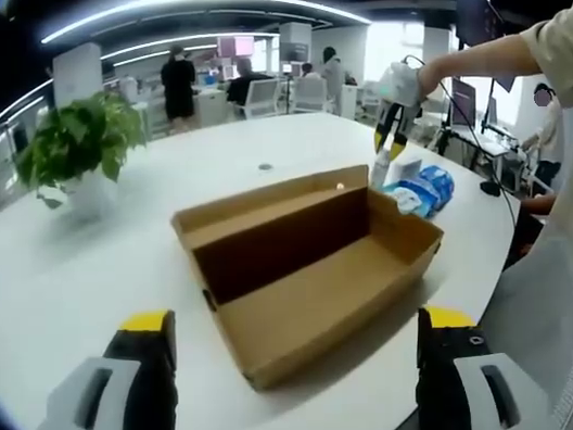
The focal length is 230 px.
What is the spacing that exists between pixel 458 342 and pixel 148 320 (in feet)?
0.461

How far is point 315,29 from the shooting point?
16.351 feet

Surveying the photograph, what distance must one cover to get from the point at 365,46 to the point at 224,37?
3690 millimetres

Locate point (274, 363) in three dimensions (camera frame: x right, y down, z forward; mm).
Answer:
(-11, 116, 153)

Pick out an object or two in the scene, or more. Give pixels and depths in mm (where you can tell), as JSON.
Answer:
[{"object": "open brown cardboard shoe box", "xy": [310, 273], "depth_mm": 327}, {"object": "pack", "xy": [424, 189], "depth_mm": 457}, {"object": "potted plant", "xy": [83, 148]}]

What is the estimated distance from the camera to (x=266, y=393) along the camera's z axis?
7.41 inches

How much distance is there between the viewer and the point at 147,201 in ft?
1.604

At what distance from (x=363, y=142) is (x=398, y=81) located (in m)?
0.549

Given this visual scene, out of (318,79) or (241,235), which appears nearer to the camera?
(241,235)

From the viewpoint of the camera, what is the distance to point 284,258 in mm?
326

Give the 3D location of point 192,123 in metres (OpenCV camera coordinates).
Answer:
(-1.186, -1.136, 2.540)

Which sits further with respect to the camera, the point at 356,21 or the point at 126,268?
the point at 356,21

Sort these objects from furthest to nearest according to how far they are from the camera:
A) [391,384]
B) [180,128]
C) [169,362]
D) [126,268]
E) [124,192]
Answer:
[180,128]
[124,192]
[126,268]
[391,384]
[169,362]

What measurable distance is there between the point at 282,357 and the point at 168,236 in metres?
0.328

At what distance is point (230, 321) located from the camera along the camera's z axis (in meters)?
0.259

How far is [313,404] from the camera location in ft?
0.581

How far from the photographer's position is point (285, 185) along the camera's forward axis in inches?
18.36

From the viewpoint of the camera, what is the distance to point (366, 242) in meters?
0.379
